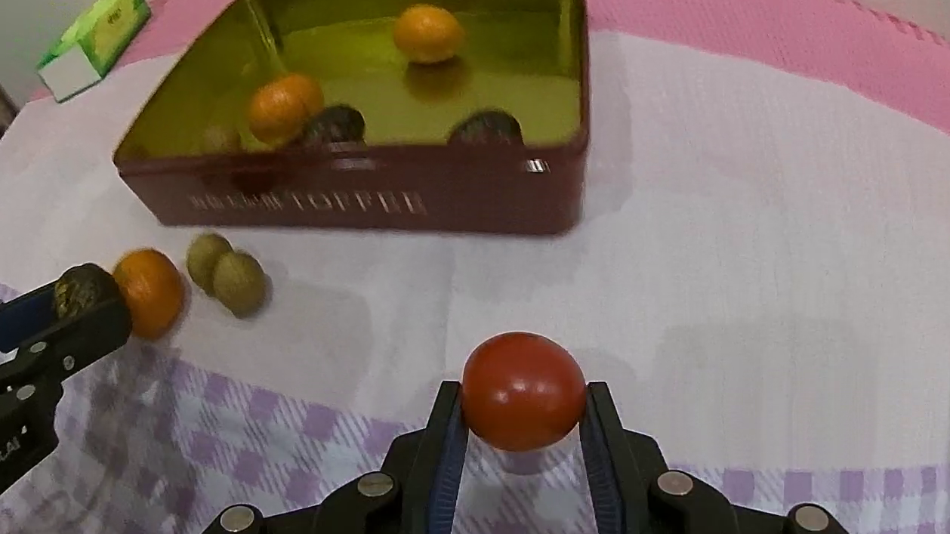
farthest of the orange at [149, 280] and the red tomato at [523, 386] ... The orange.
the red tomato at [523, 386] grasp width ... 3.0cm.
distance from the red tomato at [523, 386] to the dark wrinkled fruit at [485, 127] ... 11.5cm.
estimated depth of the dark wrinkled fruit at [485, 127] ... 18.2cm.
